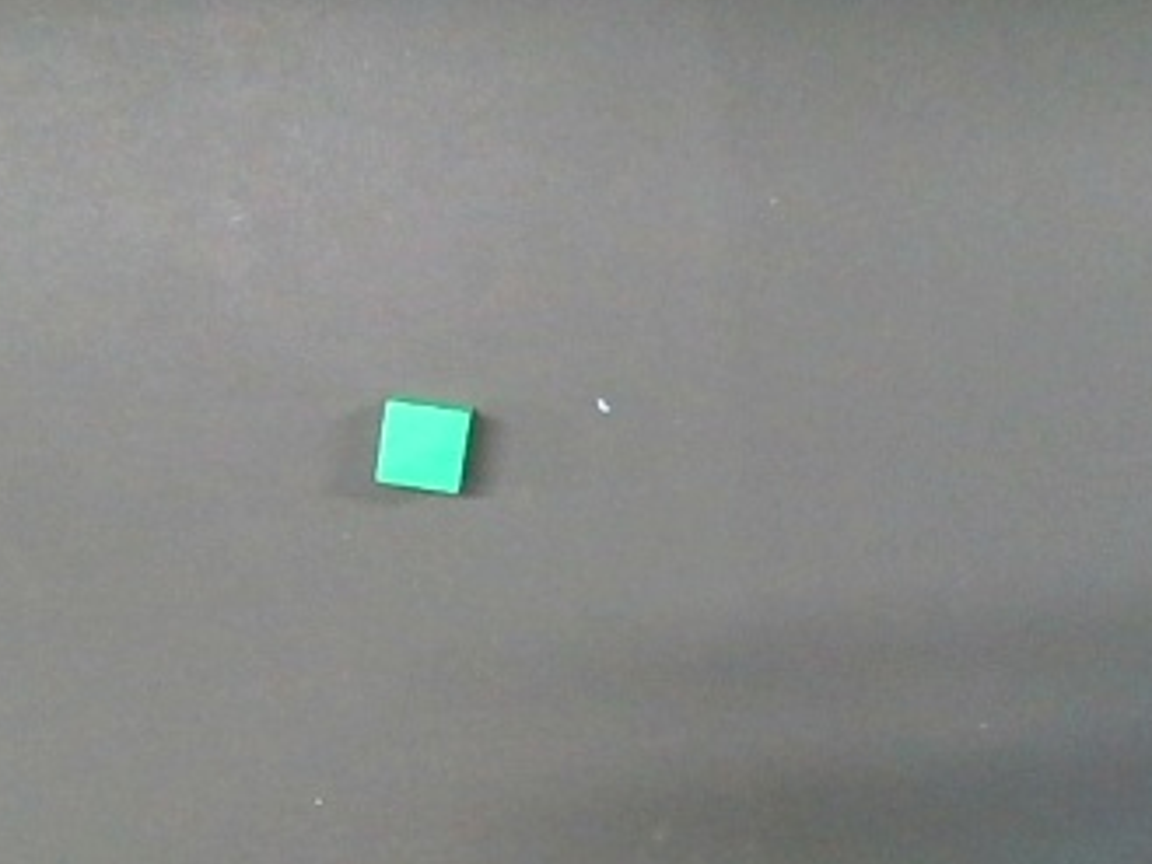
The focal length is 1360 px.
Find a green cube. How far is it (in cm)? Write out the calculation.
Position in the image: (421, 435)
Edge pixels: (378, 441), (468, 452)
Size in the image = sqrt((468 - 378)**2 + (452 - 441)**2) = 91 px
True size ~ 4.0 cm
Depth = focal length * true size / size in the image = 1360 * 4.0 / 91 = 59.8 cm
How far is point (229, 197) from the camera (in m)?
0.59
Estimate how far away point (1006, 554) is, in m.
0.61
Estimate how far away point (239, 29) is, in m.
0.58
